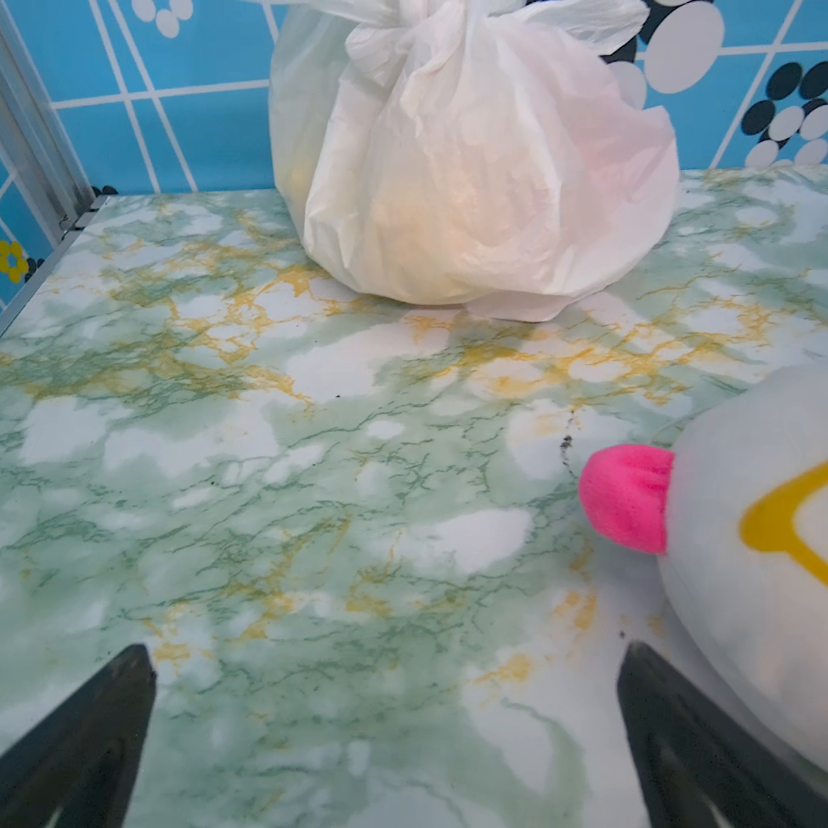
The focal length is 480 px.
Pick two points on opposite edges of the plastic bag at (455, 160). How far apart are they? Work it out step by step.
Physical span: about 23.8 cm
Edges: (274, 160), (676, 160)
Span in the image = 676 - 274 = 402 px
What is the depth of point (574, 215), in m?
0.23
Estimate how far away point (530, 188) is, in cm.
21.1
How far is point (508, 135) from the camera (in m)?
0.21
